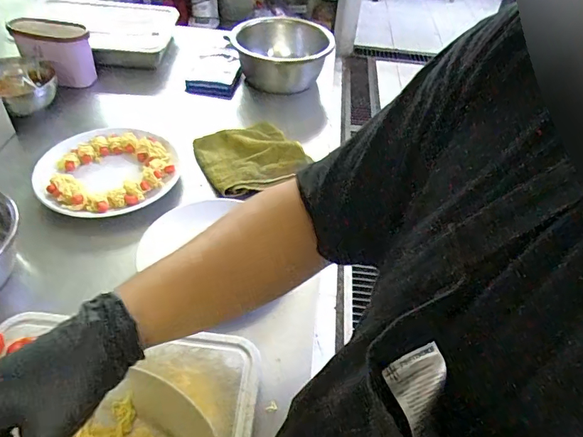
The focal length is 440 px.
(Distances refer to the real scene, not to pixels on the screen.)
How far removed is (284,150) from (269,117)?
33.5 centimetres

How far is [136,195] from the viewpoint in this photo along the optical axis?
76.6 centimetres

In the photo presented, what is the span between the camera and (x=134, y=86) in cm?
129.3

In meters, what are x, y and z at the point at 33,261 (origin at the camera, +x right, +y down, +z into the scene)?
(-0.422, 0.071, 0.704)

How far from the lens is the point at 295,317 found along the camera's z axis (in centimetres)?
62.6

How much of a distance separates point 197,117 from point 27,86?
0.381m

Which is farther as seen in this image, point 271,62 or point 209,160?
point 271,62

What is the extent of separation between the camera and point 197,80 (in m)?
1.120

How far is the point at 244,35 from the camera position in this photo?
3.542 feet

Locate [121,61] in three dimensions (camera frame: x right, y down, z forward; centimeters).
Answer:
(-47.5, -43.7, 120.0)

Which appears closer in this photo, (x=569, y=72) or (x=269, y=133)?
(x=569, y=72)

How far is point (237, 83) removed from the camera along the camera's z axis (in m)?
1.110

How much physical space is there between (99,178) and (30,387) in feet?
2.041

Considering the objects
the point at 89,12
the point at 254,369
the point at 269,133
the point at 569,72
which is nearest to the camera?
the point at 569,72

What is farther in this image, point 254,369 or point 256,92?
point 256,92

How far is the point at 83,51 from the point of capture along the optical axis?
110.8 centimetres

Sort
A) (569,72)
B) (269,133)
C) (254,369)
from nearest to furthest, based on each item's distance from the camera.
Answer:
(569,72)
(254,369)
(269,133)

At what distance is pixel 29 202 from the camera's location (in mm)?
796

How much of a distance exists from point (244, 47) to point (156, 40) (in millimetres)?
306

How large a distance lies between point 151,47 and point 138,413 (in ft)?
3.353

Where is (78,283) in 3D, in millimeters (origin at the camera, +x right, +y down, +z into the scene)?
(-351, 108, 711)

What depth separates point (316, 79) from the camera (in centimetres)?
111.0

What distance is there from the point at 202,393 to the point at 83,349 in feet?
0.921
